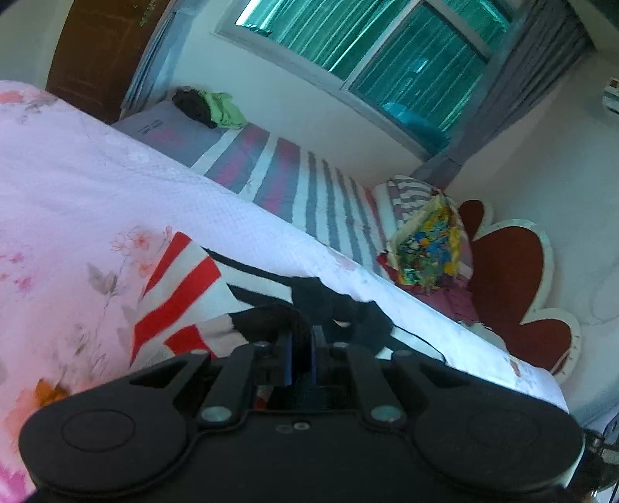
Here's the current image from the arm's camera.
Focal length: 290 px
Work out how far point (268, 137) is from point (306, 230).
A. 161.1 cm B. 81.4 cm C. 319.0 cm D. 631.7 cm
B
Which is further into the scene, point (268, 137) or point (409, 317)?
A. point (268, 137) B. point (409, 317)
A
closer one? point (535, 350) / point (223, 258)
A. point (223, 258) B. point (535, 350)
A
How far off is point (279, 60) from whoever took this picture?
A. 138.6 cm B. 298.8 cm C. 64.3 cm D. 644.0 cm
A
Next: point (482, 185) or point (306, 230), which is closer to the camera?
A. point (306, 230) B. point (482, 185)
A
